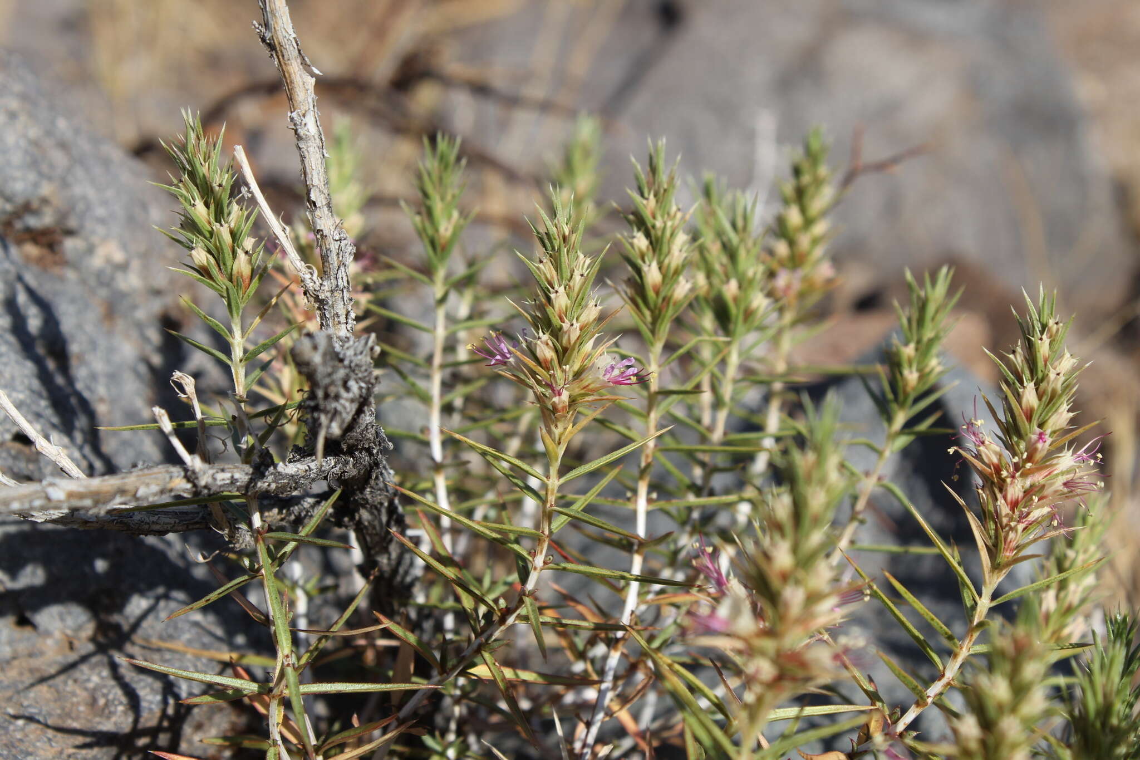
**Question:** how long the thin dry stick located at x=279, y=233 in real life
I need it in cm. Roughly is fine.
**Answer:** 3cm.

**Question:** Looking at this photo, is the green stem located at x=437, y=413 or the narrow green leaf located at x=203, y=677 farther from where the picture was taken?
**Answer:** The green stem.

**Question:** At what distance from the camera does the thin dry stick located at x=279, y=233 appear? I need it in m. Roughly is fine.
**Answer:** 0.14m.

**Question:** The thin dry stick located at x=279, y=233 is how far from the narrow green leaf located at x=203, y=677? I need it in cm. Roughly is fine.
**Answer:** 7cm.

